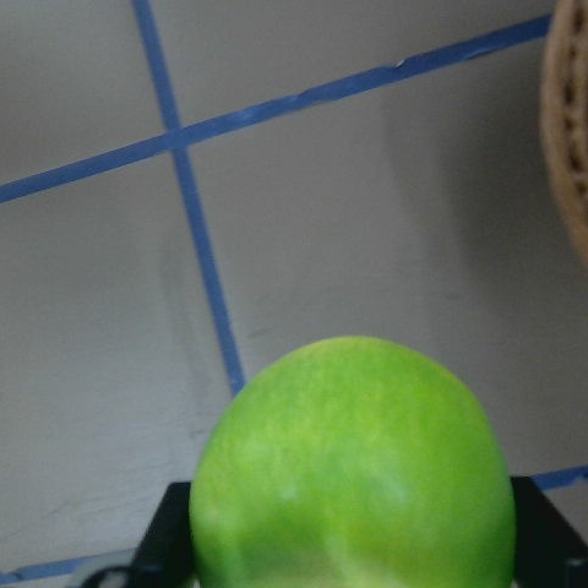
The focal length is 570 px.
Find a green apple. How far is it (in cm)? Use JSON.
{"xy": [353, 468], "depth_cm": 12.6}
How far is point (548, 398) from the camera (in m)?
0.312
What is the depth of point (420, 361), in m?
0.148
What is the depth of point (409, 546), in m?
0.124
